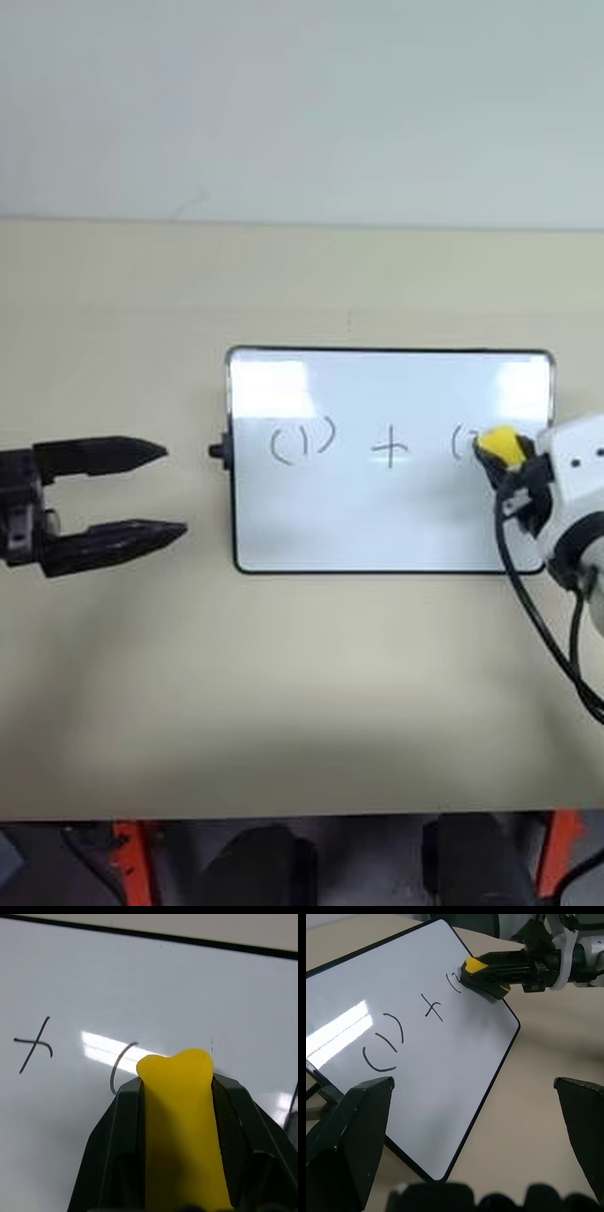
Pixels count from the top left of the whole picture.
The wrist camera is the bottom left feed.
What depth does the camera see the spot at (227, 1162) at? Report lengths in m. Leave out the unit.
0.075

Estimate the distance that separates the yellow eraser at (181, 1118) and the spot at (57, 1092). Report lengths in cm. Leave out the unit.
7.9

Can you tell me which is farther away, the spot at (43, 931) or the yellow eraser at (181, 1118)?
spot at (43, 931)

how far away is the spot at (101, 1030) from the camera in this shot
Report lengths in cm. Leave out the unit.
14.1

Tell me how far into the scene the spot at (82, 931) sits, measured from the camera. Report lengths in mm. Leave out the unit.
158

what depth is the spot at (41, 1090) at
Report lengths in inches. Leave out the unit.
5.6

